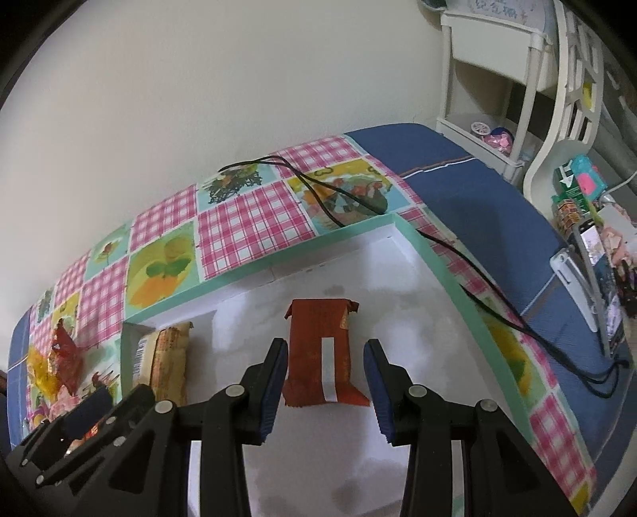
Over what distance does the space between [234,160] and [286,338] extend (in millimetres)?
313

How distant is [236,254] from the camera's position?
246 mm

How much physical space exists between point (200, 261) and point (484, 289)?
0.294m

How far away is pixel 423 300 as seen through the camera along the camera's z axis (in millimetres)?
195

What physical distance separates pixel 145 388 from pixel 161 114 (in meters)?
0.362

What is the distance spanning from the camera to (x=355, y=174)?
0.298m

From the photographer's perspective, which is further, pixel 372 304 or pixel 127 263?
pixel 127 263

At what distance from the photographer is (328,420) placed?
0.155 meters

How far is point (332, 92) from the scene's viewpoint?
325 mm

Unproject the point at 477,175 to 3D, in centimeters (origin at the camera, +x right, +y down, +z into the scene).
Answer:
(23.6, -16.0, 29.5)

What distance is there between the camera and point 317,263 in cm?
22.4

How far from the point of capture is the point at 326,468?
0.442 ft

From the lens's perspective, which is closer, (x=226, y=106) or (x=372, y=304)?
(x=372, y=304)

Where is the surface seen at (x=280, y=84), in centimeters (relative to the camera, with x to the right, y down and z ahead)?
(-6.6, -30.4, 28.6)

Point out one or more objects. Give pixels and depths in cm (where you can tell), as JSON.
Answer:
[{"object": "black cable", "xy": [315, 192]}, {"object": "barcode", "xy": [140, 356], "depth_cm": 15.6}]

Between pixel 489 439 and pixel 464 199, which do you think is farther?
pixel 464 199

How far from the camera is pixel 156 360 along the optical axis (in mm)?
152

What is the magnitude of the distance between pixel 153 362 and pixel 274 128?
0.367m
